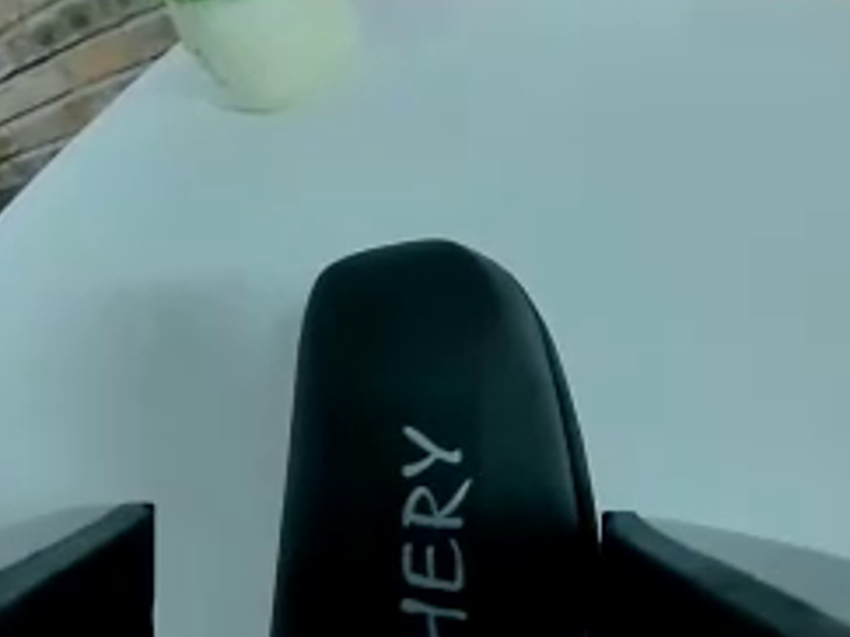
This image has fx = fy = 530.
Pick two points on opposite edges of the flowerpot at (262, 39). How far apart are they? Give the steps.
Real size ≈ 9.6 cm
Edges: (204, 66), (347, 1)
Size in pixels = √((347 - 204)² + (66 - 1)²) = 157 px
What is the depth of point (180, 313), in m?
0.243
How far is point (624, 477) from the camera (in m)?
0.140
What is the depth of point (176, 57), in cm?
44.8
